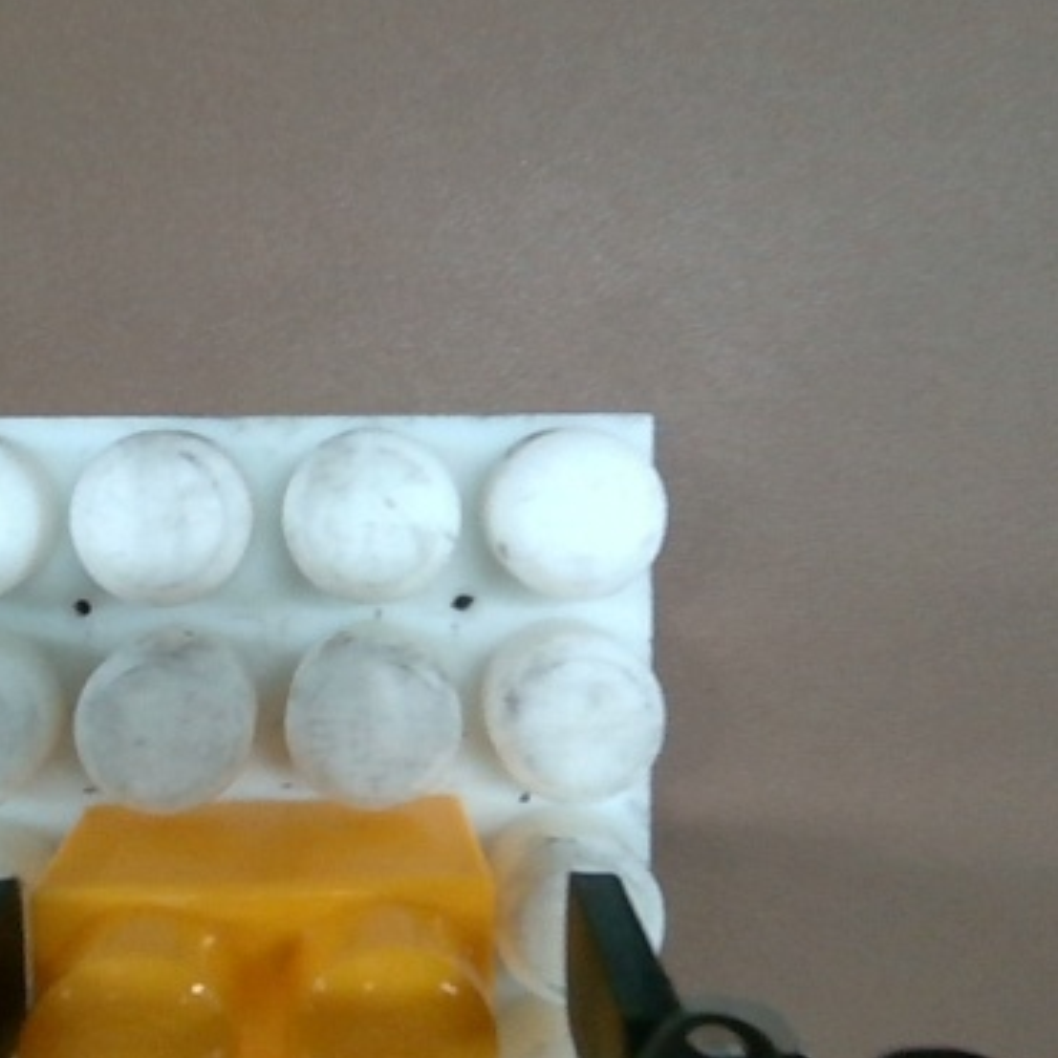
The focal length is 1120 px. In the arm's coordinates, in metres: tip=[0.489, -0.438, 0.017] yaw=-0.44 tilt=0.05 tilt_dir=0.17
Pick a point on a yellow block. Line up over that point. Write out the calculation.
Yellow block: pixel (253, 984)
Where the gripper would land: (297, 914)
Offset right in the picture ≈ -0.006 m
Offset up in the picture ≈ 0.001 m
Picture right, in the arm's axes = (cos(yaw), sin(yaw)) = (cos(-0.44), sin(-0.44)) = (0.905, -0.426)
Picture up, in the arm's axes = (-sin(yaw), cos(yaw)) = (0.426, 0.905)
Move = offset right × picture right + offset up × picture up = -0.006 × (0.905, -0.426) + 0.001 × (0.426, 0.905) = (-0.005, 0.003) m
New position = tip + move = (0.489, -0.438) + (-0.005, 0.003) = (0.484, -0.435) m
Length of the move = √((-0.005)² + 0.003²) = 0.006 m
Already lined up (within 0.02 m)? 0.006 < 0.02, so yes
